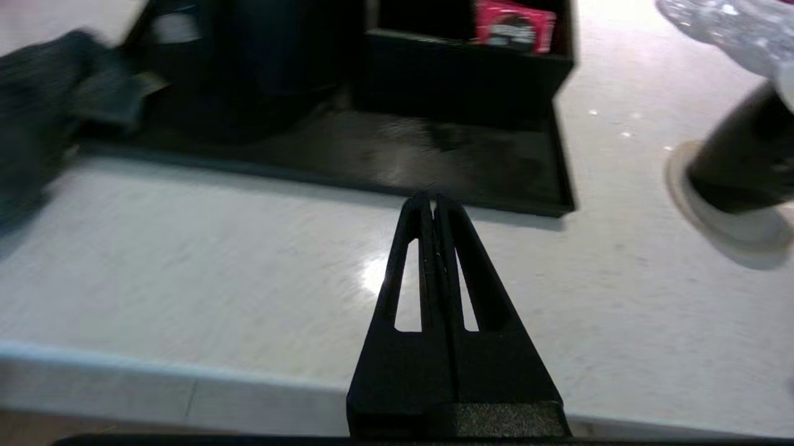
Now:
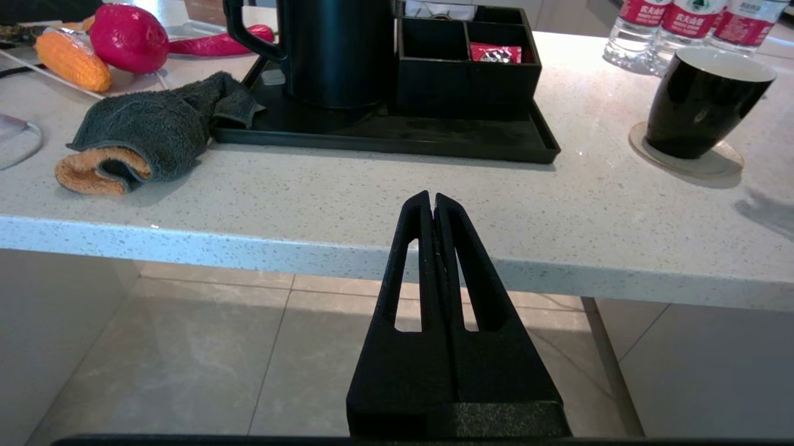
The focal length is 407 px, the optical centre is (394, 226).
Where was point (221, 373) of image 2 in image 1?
hidden
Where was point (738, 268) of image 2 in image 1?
[762, 418]
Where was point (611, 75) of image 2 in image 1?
[661, 40]
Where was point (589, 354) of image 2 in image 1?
hidden
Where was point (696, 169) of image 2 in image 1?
[739, 232]
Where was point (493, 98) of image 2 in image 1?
[501, 96]
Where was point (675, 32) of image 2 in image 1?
out of view
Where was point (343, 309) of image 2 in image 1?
hidden
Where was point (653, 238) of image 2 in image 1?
[668, 362]
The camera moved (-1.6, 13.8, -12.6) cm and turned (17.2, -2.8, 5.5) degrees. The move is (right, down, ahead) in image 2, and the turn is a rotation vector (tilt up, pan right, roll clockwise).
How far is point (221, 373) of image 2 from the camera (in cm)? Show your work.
Match in image 1: hidden, so can't triangulate
Estimated depth ≈ 115.5 cm
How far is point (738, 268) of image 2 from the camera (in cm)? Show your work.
Match in image 1: (762, 418)
Lens distortion: too large to triangulate
Estimated depth ≈ 33.0 cm
